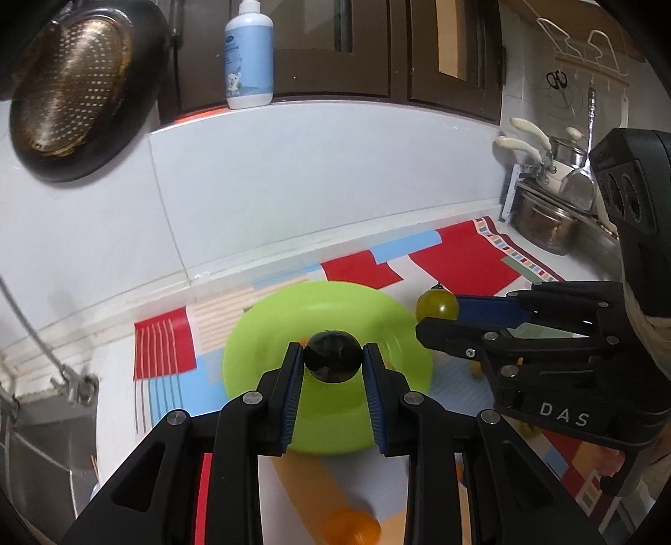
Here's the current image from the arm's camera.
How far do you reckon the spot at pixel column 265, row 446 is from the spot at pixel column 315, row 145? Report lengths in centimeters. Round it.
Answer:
32 cm
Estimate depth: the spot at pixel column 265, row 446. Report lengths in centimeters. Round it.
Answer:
6 cm
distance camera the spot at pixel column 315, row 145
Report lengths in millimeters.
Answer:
293 mm
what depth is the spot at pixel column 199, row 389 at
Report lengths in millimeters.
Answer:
235 mm
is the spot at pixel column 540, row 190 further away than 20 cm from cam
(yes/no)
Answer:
yes
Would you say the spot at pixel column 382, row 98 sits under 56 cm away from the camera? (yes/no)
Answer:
yes
